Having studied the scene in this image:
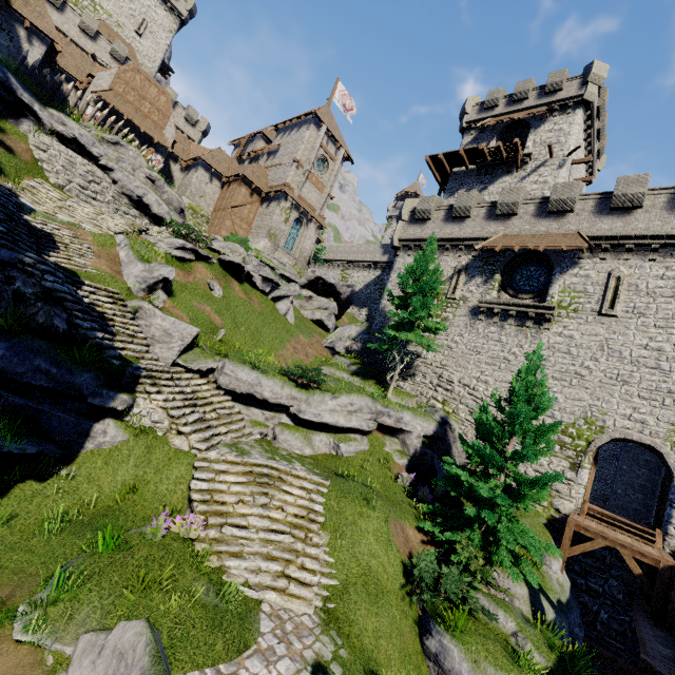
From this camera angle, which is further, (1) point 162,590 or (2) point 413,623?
(2) point 413,623

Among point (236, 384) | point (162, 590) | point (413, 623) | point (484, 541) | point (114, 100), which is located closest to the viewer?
point (162, 590)

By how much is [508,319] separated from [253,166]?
29.1 metres

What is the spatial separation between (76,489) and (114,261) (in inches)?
399

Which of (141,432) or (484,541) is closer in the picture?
(141,432)

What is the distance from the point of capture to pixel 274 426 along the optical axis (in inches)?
565

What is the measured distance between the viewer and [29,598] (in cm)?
568

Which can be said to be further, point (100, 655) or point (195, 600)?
point (195, 600)

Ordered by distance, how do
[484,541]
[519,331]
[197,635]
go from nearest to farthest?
[197,635], [484,541], [519,331]

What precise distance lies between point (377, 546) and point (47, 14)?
39.0 m

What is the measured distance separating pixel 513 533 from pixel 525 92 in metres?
35.8

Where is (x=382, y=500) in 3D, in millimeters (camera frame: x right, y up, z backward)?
(1528, -5556, -11508)

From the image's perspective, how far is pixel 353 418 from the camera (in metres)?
14.4

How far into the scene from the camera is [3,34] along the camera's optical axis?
2223 cm

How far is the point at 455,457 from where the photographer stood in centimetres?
1588

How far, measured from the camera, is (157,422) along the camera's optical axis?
10250 millimetres

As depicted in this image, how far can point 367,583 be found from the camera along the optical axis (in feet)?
28.9

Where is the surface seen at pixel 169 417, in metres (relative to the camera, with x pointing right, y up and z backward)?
(-5.20, -2.46, -10.43)

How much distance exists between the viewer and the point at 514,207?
70.6 ft

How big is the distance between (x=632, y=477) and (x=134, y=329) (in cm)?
2838

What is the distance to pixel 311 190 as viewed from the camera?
3612 centimetres

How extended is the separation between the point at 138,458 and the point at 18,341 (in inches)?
170

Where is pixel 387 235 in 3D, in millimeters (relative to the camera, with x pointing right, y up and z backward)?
(11346, 23051, -76438)
